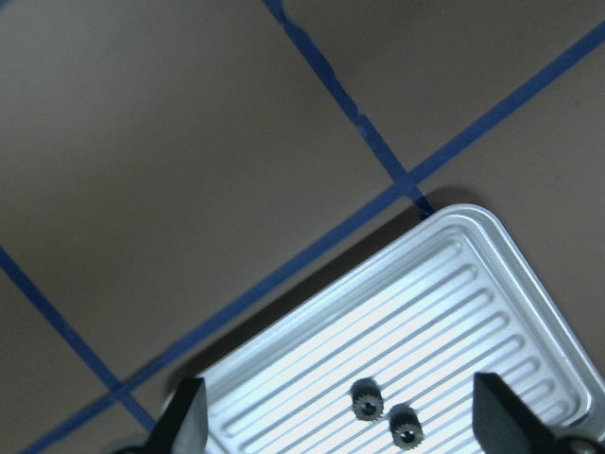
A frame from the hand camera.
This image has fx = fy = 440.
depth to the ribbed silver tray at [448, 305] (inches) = 12
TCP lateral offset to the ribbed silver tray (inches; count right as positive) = 3
